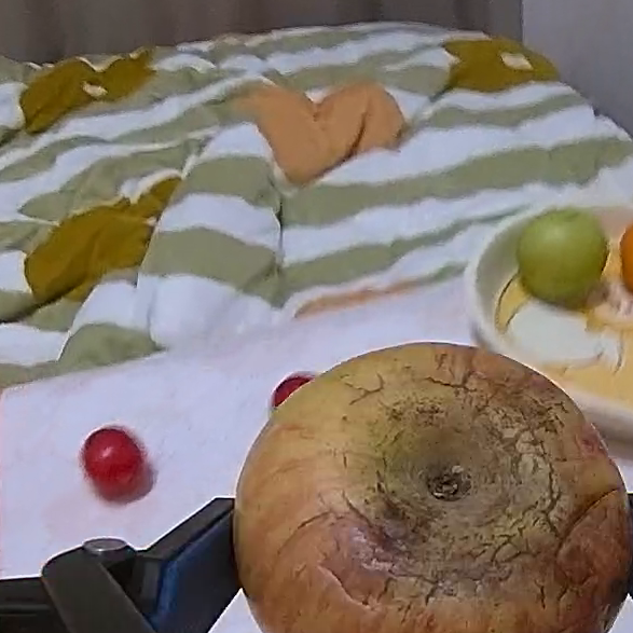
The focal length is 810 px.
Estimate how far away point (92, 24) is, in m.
1.33
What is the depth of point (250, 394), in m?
0.41
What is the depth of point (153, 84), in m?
1.12
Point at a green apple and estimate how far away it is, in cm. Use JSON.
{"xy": [564, 246], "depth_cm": 44.6}
